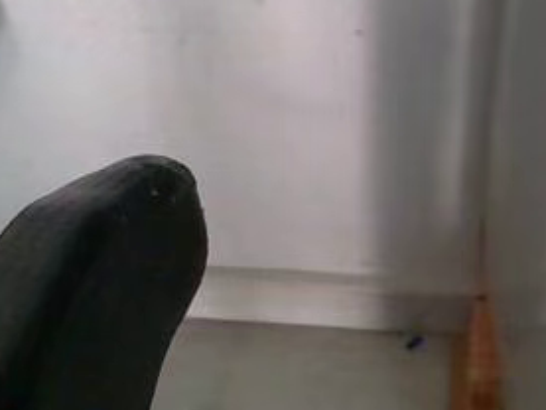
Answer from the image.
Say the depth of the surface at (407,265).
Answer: Approximately 0.929 metres
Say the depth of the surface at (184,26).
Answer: Approximately 0.757 metres
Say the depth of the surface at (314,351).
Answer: Approximately 1.013 metres
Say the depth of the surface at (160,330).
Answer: Approximately 0.096 metres
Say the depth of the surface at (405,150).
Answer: Approximately 0.812 metres
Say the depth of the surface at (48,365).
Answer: Approximately 0.066 metres
